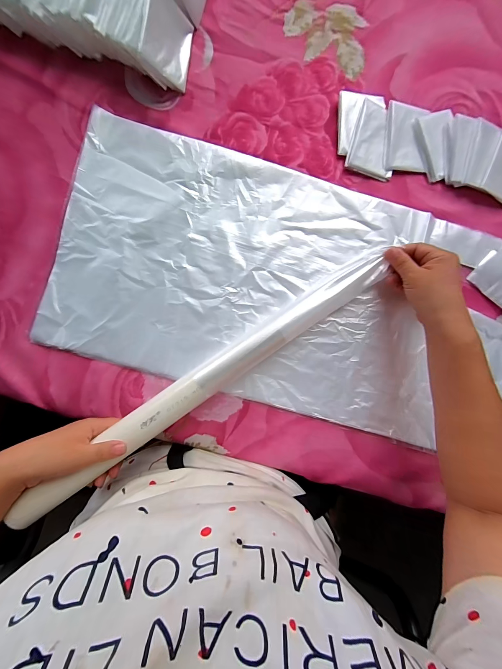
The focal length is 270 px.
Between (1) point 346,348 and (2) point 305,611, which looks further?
(1) point 346,348

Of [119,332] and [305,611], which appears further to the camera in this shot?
[119,332]

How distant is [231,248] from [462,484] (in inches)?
14.44

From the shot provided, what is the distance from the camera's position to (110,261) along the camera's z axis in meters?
0.34

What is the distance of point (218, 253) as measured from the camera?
354 mm

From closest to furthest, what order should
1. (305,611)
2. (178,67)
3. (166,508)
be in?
1. (305,611)
2. (166,508)
3. (178,67)

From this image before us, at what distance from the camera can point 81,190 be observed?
34.0 centimetres

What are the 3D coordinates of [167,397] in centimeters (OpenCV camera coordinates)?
(-9.6, 7.2, 30.7)

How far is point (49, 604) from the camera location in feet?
0.54

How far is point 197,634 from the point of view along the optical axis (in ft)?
0.52

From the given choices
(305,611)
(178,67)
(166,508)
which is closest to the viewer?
(305,611)

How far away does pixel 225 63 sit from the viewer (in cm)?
35.1

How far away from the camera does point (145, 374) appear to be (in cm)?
35.2

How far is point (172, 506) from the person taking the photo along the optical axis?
0.775ft

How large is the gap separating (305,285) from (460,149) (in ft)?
0.89

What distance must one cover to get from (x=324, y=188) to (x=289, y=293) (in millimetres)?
147

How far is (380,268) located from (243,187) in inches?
8.15

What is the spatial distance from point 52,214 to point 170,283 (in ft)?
0.57

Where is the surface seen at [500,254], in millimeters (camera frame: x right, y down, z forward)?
(339, -108, 362)

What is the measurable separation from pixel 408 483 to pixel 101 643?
0.37 m

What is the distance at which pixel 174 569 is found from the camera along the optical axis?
190 millimetres

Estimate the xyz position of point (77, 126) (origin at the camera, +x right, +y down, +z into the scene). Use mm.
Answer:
(-224, -268, 344)

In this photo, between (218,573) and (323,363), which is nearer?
(218,573)
